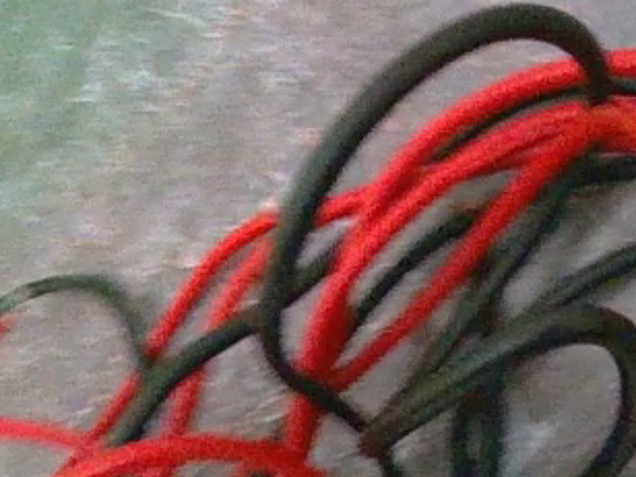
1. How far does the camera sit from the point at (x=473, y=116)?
The scene depth at the point at (x=473, y=116) is 4.0 inches.
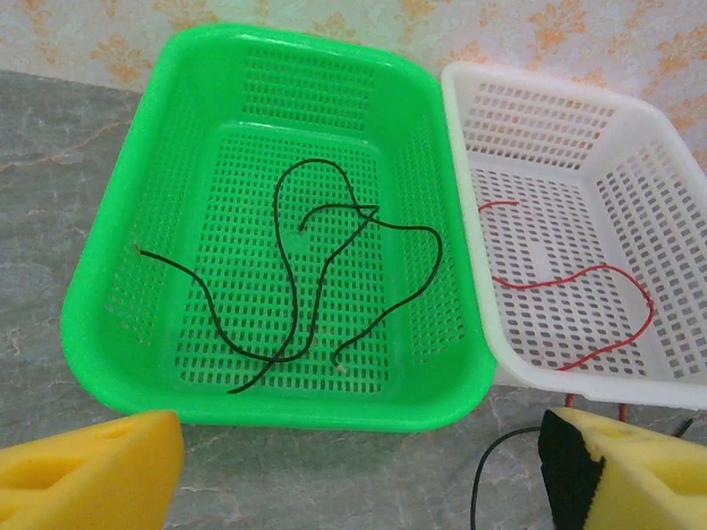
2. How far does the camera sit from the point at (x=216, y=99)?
The scene depth at the point at (x=216, y=99) is 17.7 inches.
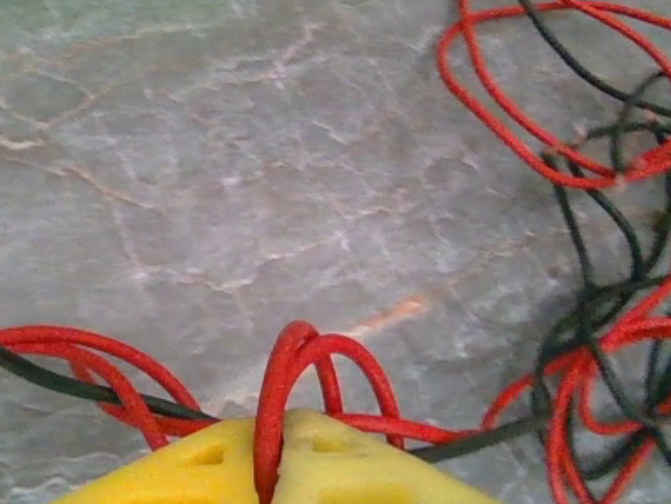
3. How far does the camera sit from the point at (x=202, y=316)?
The scene depth at the point at (x=202, y=316) is 7.3 inches.
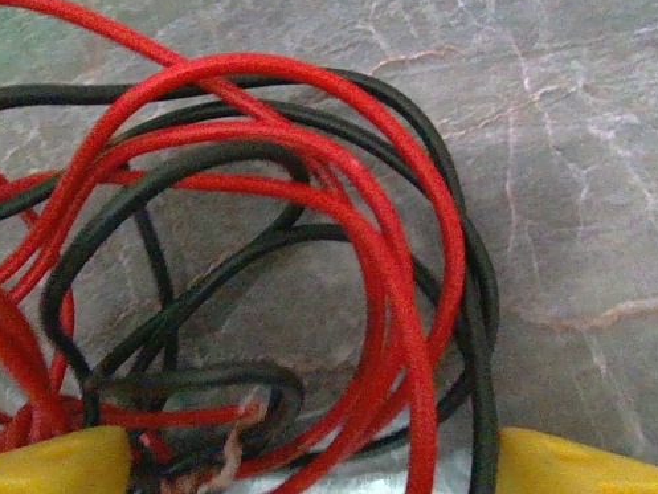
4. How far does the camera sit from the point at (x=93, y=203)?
The scene depth at the point at (x=93, y=203) is 4.8 inches.
